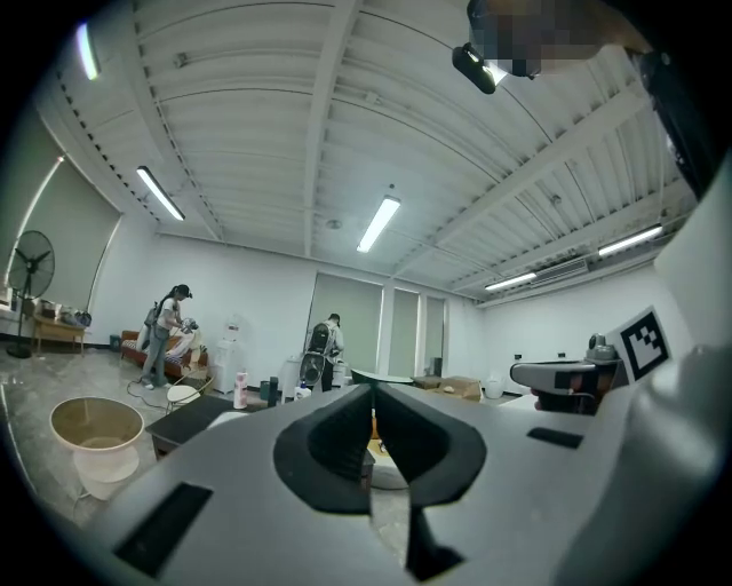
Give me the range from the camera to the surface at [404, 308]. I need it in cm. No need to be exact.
roughly 400 cm
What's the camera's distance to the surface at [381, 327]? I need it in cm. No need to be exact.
roughly 371 cm
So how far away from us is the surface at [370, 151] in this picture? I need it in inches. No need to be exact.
roughly 54 in
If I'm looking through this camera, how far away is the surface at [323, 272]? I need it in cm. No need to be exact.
roughly 357 cm
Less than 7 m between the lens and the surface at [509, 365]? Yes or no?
yes
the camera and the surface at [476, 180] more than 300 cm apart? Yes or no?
no
